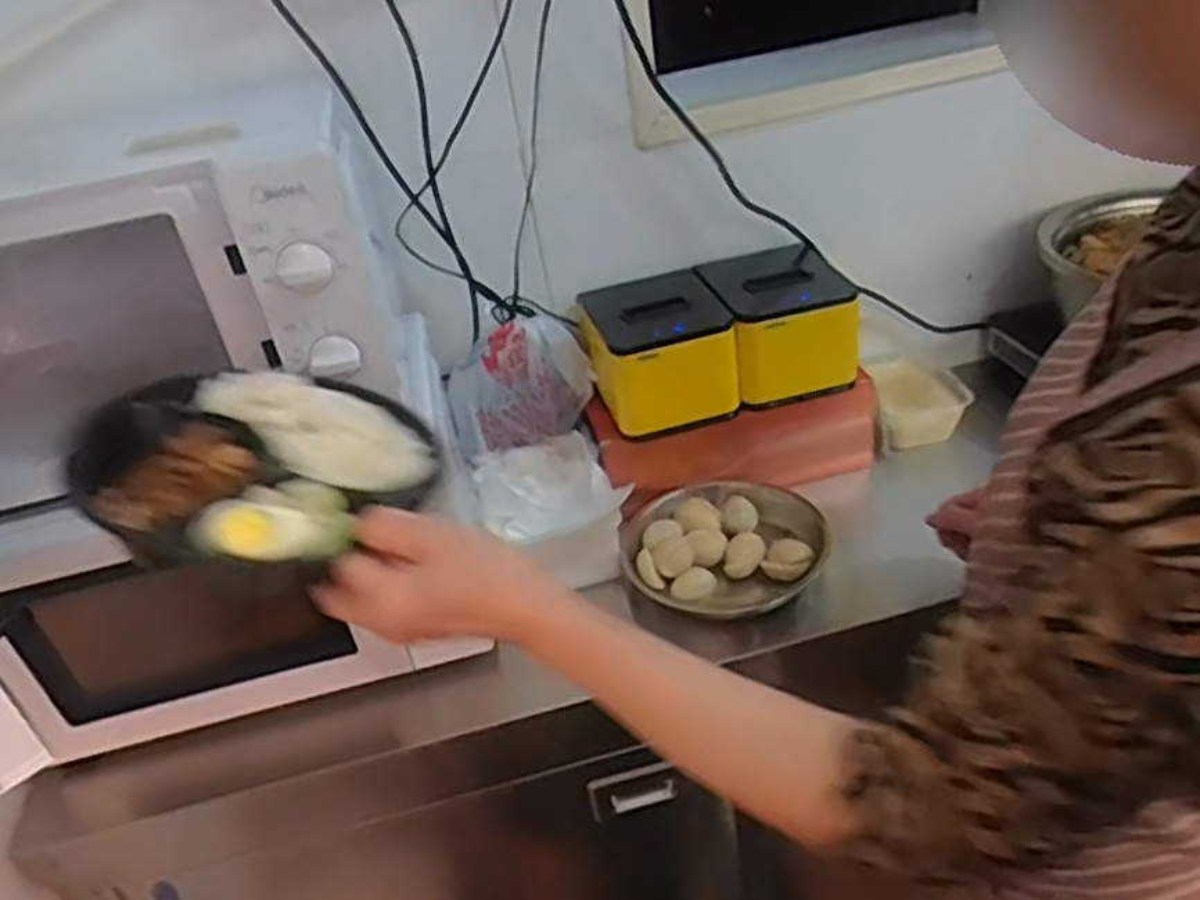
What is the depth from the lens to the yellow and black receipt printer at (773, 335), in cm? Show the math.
Edges: (694, 268), (856, 378)
Physical size across the line of sight: about 22.1 cm
Apparent size = sqrt((856 - 694)^2 + (378 - 268)^2) = 196 px
Focal length: about 910 px
Distance = focal length * physical size / apparent size = 910 * 22.1 / 196 = 102.6 cm
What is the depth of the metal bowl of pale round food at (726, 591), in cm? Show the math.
Edges: (619, 550), (830, 550)
Physical size across the line of sight: about 22.5 cm
Apparent size = 830 - 619 = 211 px
Distance = focal length * physical size / apparent size = 910 * 22.5 / 211 = 97.0 cm
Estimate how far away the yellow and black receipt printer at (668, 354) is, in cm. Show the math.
Edges: (644, 278), (682, 427)
Physical size across the line of sight: about 17.1 cm
Apparent size = sqrt((682 - 644)^2 + (427 - 278)^2) = 154 px
Distance = focal length * physical size / apparent size = 910 * 17.1 / 154 = 101.0 cm
